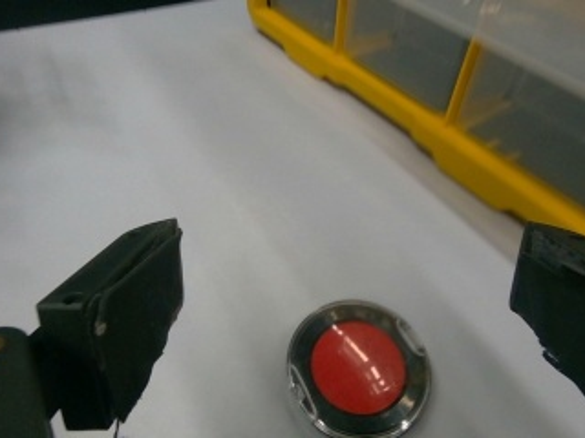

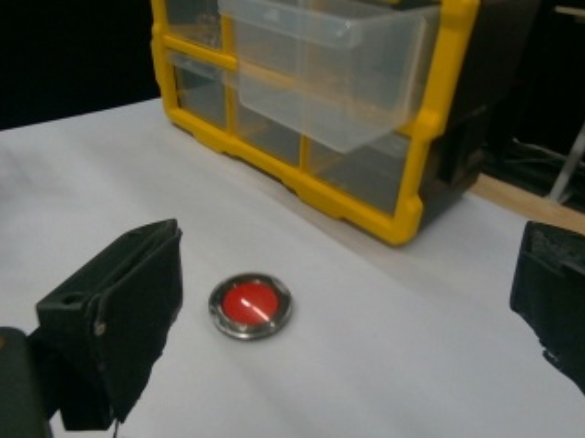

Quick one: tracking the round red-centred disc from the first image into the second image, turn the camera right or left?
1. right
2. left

2

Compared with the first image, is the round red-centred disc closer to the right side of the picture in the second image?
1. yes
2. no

2

